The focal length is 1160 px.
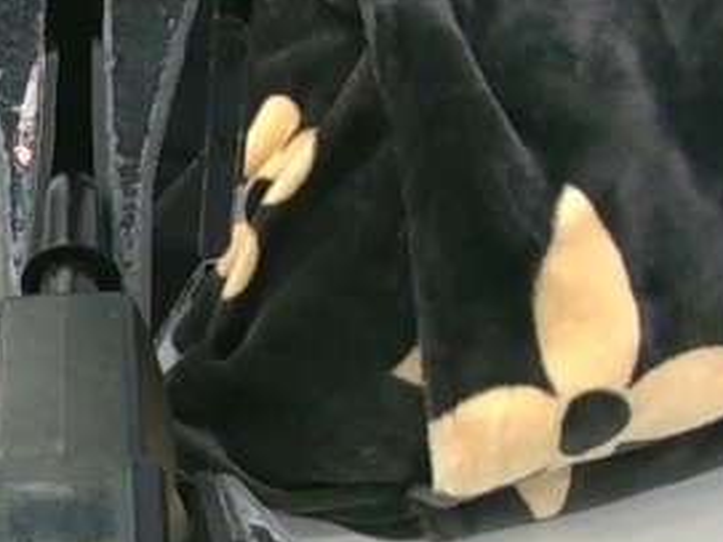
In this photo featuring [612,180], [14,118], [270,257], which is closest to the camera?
[14,118]

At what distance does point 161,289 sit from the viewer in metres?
0.223

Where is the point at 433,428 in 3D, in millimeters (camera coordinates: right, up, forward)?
(28, -66, 496)

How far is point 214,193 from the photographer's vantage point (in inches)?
9.33

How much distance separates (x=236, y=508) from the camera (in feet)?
0.411

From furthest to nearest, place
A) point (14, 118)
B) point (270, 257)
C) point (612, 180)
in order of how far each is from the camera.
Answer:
1. point (270, 257)
2. point (612, 180)
3. point (14, 118)

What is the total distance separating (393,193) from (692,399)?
14.6 cm

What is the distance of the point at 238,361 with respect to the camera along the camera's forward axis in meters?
0.544

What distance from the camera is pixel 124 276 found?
0.175 metres

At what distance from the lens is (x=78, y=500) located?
0.111 metres

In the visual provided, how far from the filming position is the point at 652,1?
530 mm

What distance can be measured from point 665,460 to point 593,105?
0.543ft

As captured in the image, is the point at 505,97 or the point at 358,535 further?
the point at 358,535

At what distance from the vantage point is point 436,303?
504 millimetres

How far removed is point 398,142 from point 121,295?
14.64 inches

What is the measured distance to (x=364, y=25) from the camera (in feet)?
1.797

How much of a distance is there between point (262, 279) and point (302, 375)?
0.050 metres

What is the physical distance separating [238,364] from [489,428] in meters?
0.122

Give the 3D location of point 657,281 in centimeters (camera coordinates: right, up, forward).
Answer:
(11.2, -0.6, 49.2)

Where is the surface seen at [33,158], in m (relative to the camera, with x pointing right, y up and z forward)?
(-0.052, 0.018, 0.178)

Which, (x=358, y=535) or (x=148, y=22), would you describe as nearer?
(x=148, y=22)

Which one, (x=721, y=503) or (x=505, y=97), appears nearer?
(x=505, y=97)

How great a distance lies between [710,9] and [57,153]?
397 millimetres
